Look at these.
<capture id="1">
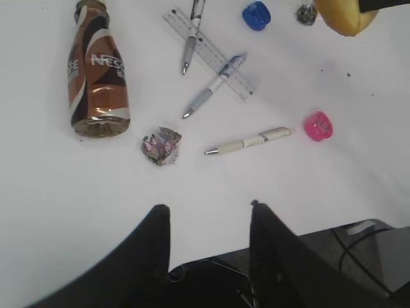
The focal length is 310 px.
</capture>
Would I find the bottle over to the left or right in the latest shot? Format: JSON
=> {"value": "left"}
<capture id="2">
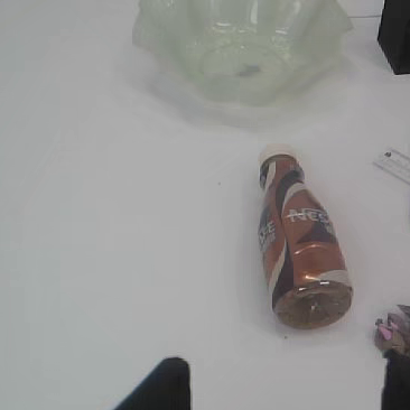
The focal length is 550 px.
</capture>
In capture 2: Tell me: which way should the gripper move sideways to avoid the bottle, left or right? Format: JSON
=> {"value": "left"}
